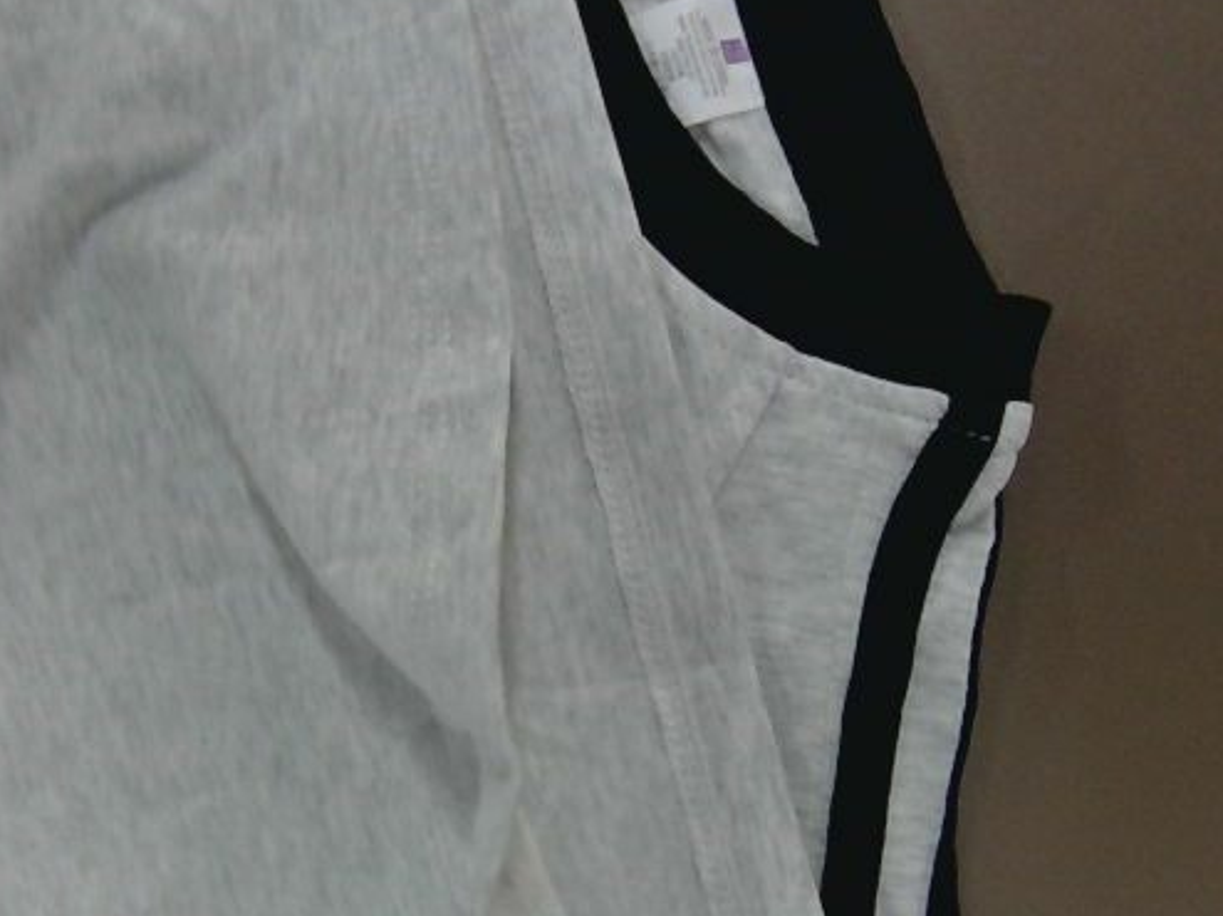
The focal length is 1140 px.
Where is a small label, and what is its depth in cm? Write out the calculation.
Location: (689, 35)
Edge pixels: (654, 72), (747, 44)
Span in pixels = √((747 − 654)² + (72 − 44)²) = 97 px
True span ≈ 2.0 cm
Depth = focal length × true span ÷ span in pixels = 1140 × 2.0 ÷ 97 = 23.5 cm
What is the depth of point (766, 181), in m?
0.234
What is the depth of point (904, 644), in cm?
22.5
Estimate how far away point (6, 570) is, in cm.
23.0
